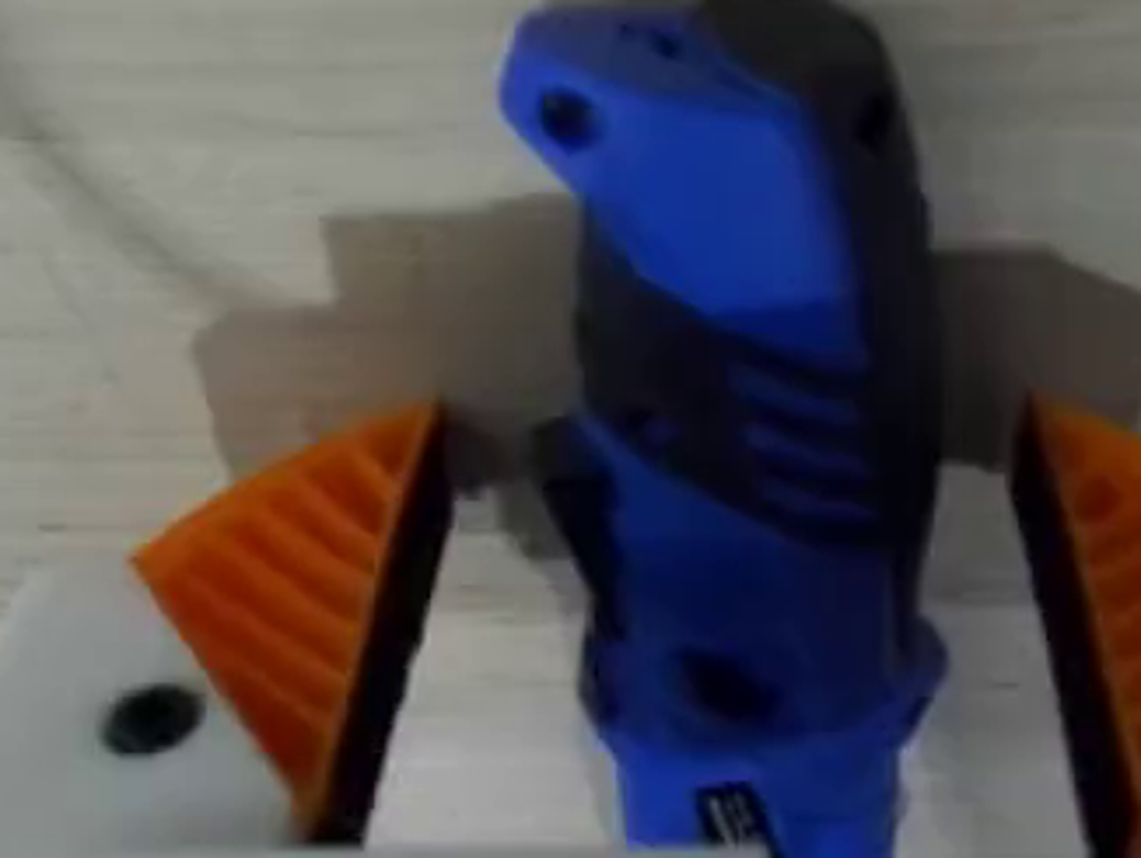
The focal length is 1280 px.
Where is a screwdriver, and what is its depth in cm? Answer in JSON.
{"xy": [736, 439], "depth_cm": 15.6}
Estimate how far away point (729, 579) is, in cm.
16.9
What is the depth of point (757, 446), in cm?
15.7
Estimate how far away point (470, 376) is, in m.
0.195
